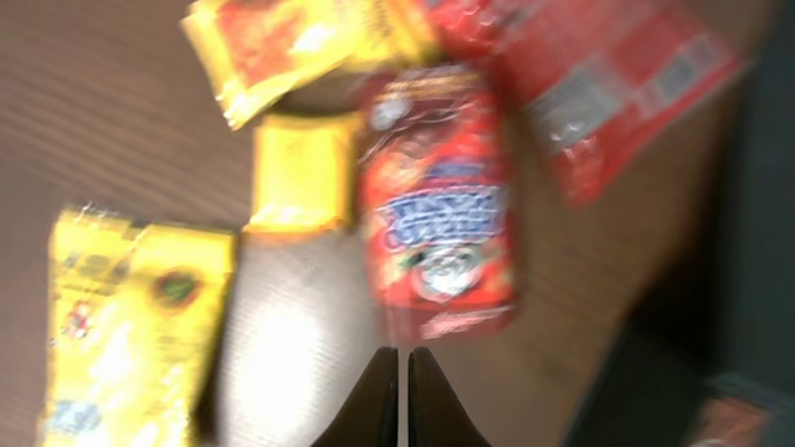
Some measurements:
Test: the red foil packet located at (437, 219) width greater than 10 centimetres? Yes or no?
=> No.
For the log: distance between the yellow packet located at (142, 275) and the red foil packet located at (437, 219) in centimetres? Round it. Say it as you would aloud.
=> Eighteen centimetres.
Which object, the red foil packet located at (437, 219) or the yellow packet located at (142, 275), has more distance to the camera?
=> The yellow packet.
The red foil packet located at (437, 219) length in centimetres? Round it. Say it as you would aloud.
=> Fourteen centimetres.
